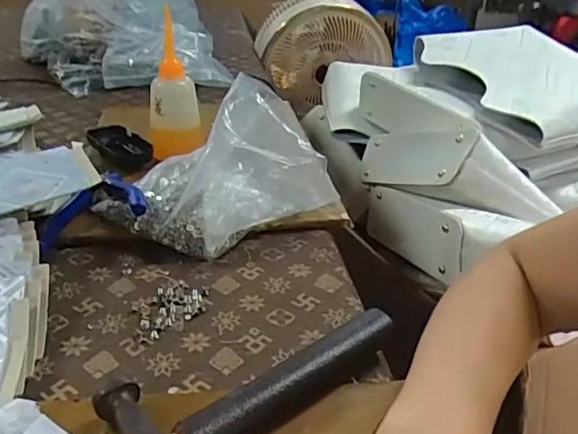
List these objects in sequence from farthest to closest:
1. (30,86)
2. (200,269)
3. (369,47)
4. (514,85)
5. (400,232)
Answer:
(369,47) > (30,86) > (514,85) > (400,232) > (200,269)

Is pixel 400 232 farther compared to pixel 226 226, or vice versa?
pixel 400 232

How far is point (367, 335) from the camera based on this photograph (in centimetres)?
40.6

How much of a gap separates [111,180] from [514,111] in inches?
23.00

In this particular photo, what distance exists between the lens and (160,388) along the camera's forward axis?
39.0 cm

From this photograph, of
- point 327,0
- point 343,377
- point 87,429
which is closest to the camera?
point 87,429

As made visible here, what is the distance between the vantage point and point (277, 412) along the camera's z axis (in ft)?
1.17

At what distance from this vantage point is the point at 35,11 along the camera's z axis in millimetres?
1057

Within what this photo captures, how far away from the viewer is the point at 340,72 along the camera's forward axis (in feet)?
3.84

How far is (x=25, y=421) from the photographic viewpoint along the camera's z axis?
1.045 ft

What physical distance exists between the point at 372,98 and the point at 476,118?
21.0cm

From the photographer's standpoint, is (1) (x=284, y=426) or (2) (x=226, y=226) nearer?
(1) (x=284, y=426)

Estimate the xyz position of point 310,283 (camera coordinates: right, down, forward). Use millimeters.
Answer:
(19, 60, 501)

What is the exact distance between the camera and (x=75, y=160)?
0.54m

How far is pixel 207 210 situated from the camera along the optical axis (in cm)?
52.5

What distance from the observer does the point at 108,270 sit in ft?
1.67

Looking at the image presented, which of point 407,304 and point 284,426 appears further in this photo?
point 407,304

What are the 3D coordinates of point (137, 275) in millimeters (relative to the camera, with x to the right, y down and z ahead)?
(-143, 55, 505)

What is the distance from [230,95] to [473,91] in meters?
0.50

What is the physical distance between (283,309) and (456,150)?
1.356 feet

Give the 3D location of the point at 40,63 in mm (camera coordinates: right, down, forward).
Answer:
(-514, -316, 1094)

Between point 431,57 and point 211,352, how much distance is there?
28.50 inches

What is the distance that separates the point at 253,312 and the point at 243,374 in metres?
0.07
